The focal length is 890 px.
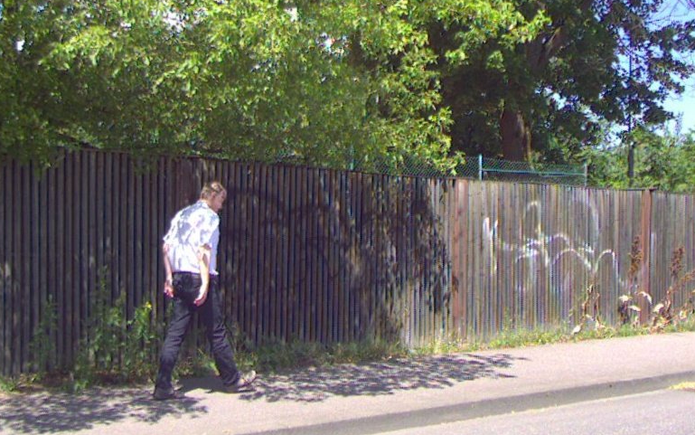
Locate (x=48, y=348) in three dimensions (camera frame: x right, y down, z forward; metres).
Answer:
(-2.69, 1.13, 7.80)

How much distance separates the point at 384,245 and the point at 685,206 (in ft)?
21.3

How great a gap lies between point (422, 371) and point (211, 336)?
2.33 meters

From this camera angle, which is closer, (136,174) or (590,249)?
(136,174)

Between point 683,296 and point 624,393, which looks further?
point 683,296

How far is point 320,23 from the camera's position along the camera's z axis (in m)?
6.50

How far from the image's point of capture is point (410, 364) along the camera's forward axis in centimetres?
924

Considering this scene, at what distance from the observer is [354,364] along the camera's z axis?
29.9 ft

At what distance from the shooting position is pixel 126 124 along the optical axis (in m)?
8.75

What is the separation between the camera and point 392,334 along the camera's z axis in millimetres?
10539

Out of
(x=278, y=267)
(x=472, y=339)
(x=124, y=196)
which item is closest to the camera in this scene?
(x=124, y=196)

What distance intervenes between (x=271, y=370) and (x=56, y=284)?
2.15 m

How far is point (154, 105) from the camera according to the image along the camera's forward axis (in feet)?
32.5

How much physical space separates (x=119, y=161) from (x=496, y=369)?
4239 millimetres

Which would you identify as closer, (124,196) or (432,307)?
(124,196)

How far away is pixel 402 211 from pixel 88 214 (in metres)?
4.05

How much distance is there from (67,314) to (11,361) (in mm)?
627

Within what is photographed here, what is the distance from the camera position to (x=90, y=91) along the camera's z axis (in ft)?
27.4

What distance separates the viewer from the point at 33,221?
26.0 feet

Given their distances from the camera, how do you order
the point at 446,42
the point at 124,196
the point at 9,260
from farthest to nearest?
the point at 446,42
the point at 124,196
the point at 9,260

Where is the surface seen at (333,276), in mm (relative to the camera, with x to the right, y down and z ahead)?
(-165, 648, 10198)

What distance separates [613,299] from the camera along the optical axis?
13.6 metres

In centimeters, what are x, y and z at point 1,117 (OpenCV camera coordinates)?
(-298, -83, 746)
